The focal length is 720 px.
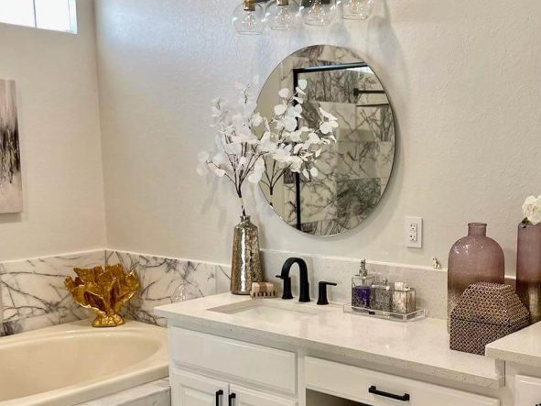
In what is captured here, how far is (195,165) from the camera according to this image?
3.68m

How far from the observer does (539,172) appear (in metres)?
2.38

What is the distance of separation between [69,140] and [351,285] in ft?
6.42

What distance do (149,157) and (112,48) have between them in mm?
673

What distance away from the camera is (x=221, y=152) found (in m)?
3.45

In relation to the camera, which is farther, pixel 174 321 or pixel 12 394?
pixel 12 394

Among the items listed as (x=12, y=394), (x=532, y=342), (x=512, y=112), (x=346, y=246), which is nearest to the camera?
(x=532, y=342)

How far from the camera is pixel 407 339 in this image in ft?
7.80

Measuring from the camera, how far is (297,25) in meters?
3.12

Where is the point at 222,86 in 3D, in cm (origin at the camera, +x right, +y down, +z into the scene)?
(-22, -55, 351)

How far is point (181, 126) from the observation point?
373 cm

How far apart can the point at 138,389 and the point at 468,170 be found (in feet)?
5.47

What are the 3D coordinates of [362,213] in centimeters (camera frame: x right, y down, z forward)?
(38, 4, 292)

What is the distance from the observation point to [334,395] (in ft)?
8.11

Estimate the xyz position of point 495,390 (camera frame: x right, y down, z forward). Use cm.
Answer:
(65, 54, 199)

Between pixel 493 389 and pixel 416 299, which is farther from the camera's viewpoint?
pixel 416 299

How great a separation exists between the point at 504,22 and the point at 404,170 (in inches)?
25.8

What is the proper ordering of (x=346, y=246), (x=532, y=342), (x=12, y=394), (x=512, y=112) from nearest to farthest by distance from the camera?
(x=532, y=342) < (x=512, y=112) < (x=346, y=246) < (x=12, y=394)

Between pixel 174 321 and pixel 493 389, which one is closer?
pixel 493 389

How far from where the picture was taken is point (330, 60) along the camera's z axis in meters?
3.02

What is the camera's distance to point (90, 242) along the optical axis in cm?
424

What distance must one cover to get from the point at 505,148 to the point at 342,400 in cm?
112

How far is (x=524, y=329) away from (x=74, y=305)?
9.06ft
